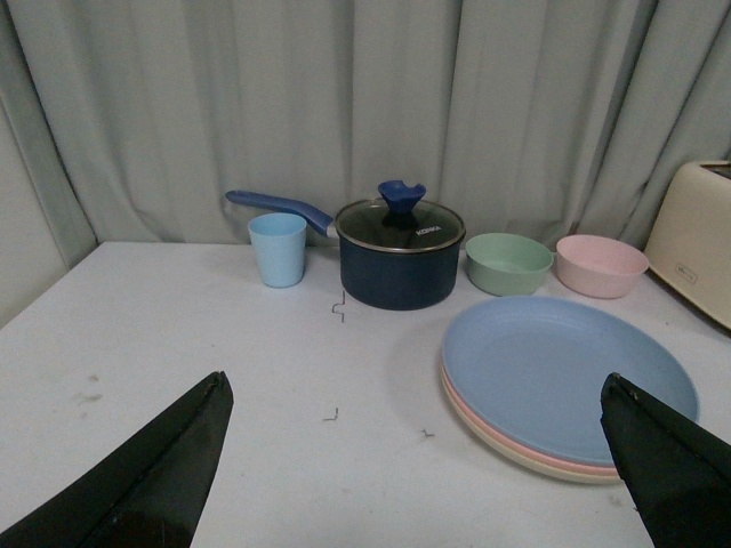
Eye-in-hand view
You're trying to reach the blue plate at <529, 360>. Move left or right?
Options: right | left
right

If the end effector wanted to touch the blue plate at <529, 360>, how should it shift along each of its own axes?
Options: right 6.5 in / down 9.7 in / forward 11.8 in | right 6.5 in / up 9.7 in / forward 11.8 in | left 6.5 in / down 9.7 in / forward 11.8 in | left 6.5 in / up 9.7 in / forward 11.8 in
right 6.5 in / down 9.7 in / forward 11.8 in

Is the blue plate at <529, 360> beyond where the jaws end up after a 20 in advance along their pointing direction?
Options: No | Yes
No

